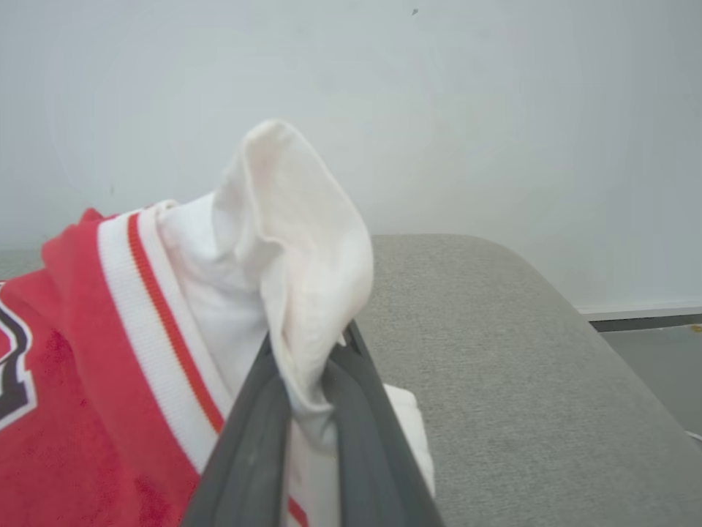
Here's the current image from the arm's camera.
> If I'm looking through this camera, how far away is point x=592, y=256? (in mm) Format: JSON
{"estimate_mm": 606}
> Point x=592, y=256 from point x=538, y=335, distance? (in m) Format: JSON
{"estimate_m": 0.431}
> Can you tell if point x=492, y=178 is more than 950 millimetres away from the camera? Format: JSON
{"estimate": false}
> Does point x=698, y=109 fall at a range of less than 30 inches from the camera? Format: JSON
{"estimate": true}
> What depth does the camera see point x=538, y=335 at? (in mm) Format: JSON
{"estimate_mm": 266}
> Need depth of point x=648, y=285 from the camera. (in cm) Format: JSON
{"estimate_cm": 65.7}
